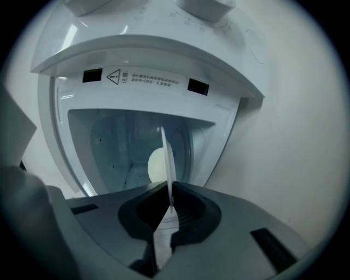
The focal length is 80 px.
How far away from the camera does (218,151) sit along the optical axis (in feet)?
0.406

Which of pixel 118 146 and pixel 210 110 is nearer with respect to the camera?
pixel 210 110

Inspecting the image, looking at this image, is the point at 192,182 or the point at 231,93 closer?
the point at 231,93

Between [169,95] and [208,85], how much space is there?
4.2 cm

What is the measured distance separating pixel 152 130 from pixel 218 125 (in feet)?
0.874

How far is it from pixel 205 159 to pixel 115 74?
0.153 meters

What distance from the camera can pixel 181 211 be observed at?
0.275 feet

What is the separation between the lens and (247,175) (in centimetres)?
9.2

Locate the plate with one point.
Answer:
[166,155]

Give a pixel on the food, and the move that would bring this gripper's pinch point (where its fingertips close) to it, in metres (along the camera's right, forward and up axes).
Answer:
[155, 167], offset (-0.027, 0.032, 0.005)

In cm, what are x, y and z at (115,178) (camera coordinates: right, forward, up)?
(-18.5, 20.8, -11.9)

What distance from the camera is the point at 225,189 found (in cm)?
12.4

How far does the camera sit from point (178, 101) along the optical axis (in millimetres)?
74

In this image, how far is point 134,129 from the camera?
0.299m

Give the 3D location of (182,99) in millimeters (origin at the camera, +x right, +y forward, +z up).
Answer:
(7, 74, 39)

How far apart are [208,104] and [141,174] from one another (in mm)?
377

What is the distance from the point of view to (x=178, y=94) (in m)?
0.071

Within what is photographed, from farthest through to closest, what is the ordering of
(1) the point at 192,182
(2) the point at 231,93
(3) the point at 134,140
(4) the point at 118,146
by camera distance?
(3) the point at 134,140, (4) the point at 118,146, (1) the point at 192,182, (2) the point at 231,93

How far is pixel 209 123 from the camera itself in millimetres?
108
